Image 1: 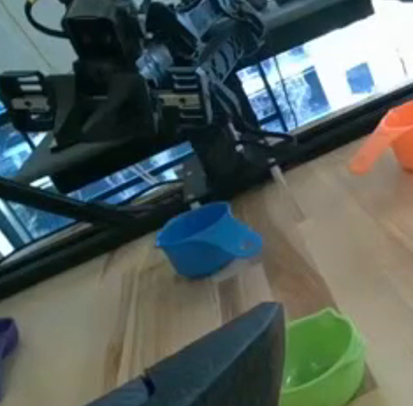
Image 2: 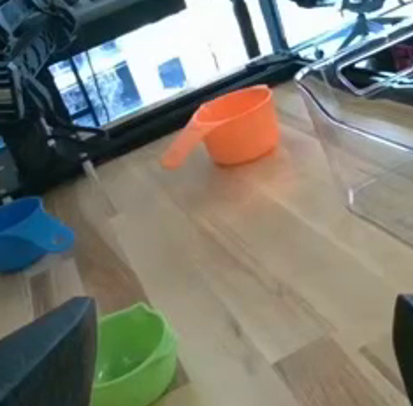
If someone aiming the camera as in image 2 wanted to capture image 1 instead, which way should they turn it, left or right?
left
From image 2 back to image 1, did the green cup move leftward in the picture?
no
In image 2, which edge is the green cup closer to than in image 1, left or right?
left
